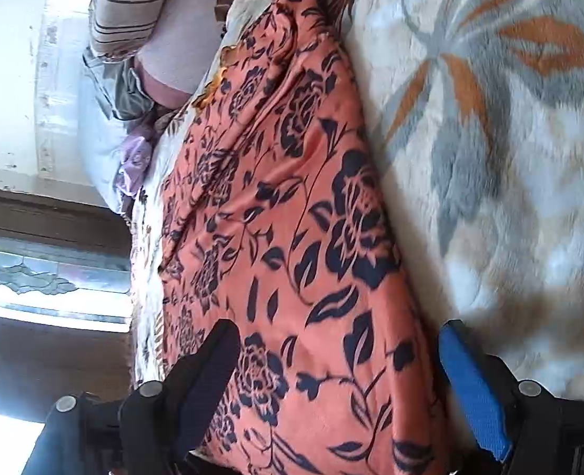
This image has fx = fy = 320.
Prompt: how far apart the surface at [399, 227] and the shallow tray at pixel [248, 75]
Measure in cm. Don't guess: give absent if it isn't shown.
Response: absent

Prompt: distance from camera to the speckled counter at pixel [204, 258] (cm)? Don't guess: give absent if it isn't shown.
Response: absent

Prompt: Estimate how far from the lens the blanket at pixel [567, 127] is. Measure in cm. Don't guess: give absent if it isn't shown.
Response: 7.3 cm

Prompt: Estimate the camera's range to the surface at [338, 161]. Measure in cm.
Response: 17.0 cm

Prompt: Please tell me the depth of the surface at [101, 349] as seen from the camera. Measure in cm.
Response: 111.8 cm

